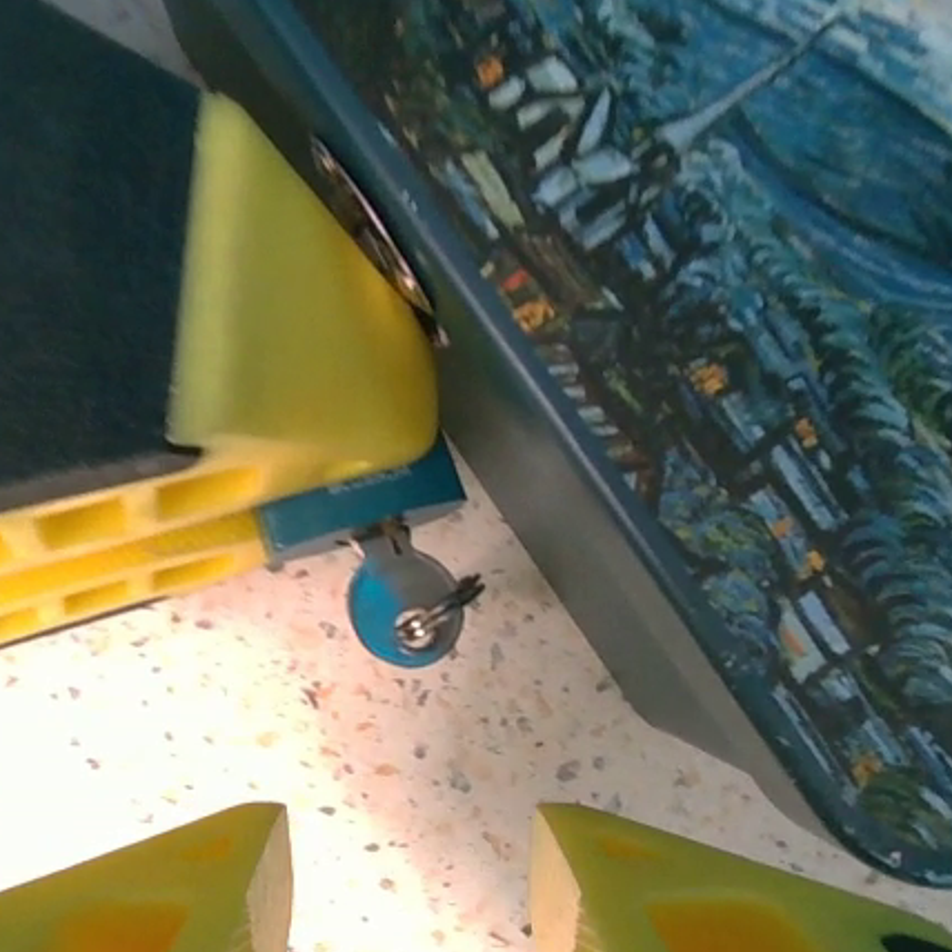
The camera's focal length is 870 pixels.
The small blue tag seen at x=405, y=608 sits one inch from the gripper's fingertips.
